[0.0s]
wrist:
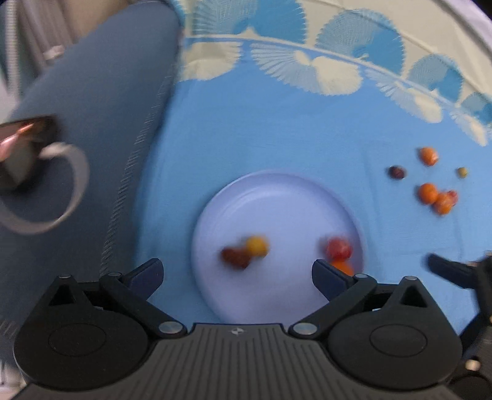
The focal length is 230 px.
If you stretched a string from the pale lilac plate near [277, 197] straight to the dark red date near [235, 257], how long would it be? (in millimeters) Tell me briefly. 97mm
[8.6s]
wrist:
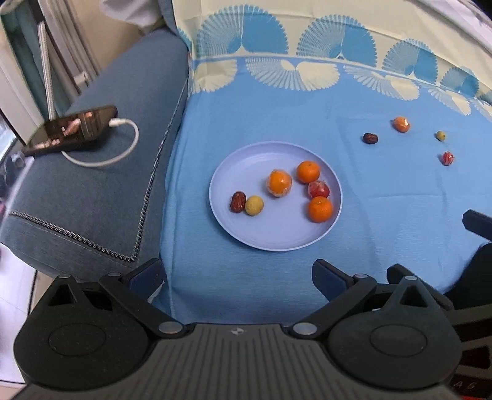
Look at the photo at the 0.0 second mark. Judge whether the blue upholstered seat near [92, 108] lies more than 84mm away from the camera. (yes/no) yes
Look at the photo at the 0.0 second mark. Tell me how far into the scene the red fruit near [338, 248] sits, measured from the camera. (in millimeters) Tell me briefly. Somewhere near 245mm.
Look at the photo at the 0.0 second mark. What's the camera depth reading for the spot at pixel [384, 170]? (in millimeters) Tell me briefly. It's 332mm away.
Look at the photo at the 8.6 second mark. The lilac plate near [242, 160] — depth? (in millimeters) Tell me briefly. Somewhere near 384mm.
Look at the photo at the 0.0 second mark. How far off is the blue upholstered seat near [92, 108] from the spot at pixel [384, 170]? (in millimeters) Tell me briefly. Just about 434mm.
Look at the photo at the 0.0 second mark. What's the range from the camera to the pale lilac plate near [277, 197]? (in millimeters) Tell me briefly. Its depth is about 289mm.
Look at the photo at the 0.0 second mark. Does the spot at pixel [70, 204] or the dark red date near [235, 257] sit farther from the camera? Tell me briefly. The dark red date near [235, 257] is more distant.
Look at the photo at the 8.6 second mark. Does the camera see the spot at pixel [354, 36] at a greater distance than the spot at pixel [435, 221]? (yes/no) yes
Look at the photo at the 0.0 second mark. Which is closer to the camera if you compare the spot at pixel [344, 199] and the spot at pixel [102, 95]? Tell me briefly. Looks like the spot at pixel [102, 95].
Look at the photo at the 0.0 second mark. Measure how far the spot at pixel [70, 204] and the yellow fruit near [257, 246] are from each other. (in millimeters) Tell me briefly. Estimated: 190mm.
